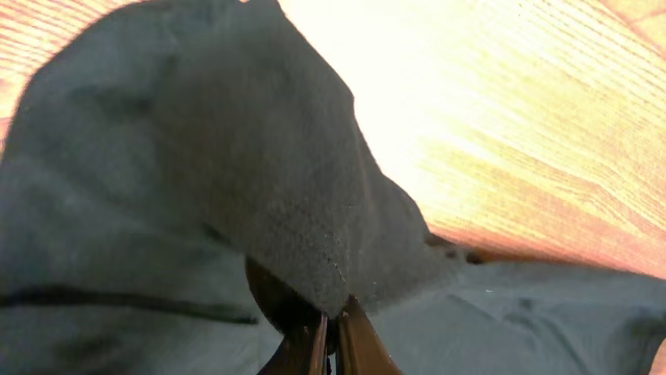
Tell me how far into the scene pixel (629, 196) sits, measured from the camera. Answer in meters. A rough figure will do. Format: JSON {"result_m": 0.34}
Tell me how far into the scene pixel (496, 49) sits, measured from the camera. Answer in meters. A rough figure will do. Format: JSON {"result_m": 0.27}
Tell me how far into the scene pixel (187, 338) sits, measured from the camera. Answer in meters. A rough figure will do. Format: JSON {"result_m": 0.22}
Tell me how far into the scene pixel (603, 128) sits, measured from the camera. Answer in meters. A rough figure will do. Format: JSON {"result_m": 0.32}
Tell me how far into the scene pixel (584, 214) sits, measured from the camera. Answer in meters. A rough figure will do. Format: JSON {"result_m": 0.32}
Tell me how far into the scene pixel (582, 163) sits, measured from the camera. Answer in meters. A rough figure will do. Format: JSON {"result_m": 0.32}
